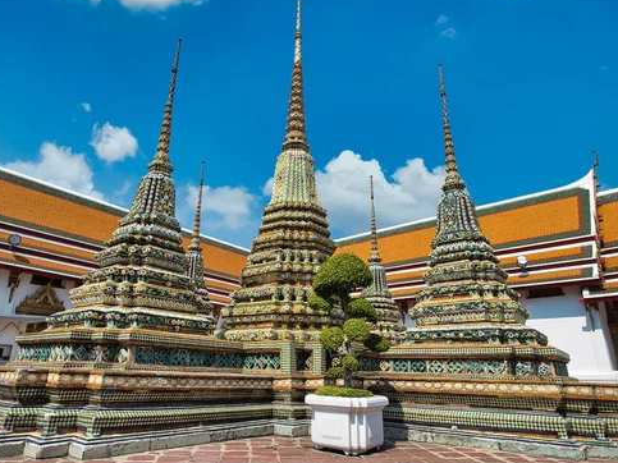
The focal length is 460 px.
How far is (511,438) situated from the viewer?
7.35m

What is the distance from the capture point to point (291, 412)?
27.1 ft

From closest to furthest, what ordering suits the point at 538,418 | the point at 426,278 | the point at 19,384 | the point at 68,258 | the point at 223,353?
1. the point at 19,384
2. the point at 538,418
3. the point at 223,353
4. the point at 426,278
5. the point at 68,258

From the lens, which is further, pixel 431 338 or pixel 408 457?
pixel 431 338

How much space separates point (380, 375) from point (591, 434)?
11.7 ft

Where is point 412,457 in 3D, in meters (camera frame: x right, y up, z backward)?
(1.43, -3.13, -6.51)

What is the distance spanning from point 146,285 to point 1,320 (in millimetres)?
14460

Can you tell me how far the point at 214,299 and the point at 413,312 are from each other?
19957mm

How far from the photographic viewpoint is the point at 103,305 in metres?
7.94

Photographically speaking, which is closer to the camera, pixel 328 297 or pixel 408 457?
pixel 408 457

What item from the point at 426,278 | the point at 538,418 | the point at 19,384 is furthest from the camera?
the point at 426,278

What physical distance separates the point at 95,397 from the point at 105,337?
1.21m

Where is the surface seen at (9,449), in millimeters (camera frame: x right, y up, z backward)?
(-3541, -2580, -5317)

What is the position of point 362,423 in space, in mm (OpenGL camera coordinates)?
(733, -2655, -6437)

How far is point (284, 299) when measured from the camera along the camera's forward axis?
982 centimetres

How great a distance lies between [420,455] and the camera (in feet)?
21.8

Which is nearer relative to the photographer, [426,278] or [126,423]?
[126,423]

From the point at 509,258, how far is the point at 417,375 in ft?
54.8

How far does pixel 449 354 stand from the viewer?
907 cm

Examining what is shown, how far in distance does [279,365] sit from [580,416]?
16.2 ft

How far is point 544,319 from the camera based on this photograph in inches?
886

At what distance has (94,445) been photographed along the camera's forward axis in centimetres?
555

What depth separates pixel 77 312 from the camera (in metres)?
7.76
